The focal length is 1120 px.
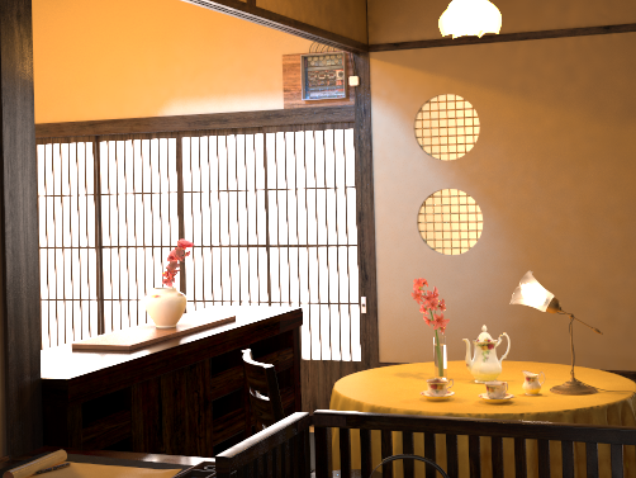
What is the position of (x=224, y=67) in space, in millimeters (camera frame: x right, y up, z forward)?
(-637, 1171, 7607)

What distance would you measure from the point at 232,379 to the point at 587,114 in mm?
3010

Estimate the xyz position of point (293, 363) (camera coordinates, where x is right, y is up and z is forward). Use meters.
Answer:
(-0.13, -0.62, 5.71)

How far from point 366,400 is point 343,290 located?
4.53 m

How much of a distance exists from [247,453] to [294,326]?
2.82m

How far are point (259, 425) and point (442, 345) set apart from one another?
1.21 meters

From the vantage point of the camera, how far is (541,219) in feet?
22.7

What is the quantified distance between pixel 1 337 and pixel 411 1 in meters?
4.30

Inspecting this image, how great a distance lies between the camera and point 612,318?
6827mm

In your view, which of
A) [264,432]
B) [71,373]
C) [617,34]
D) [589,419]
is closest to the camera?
[264,432]

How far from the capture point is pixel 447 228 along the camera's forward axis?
9.52 metres

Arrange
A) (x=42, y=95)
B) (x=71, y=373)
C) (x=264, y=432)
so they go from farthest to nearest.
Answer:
(x=42, y=95) > (x=71, y=373) > (x=264, y=432)

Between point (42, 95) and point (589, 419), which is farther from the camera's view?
point (42, 95)

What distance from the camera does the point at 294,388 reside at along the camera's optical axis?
5.71 metres

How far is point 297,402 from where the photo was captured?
574 centimetres

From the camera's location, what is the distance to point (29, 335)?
3708mm

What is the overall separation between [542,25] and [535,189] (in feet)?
3.28

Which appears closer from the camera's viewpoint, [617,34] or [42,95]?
[617,34]

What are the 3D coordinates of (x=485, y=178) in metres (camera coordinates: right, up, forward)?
(1.04, 0.38, 7.04)

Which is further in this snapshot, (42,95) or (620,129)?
(42,95)

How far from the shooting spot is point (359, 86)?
7276 mm

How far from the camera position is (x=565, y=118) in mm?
6847

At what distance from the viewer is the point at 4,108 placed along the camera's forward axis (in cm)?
357
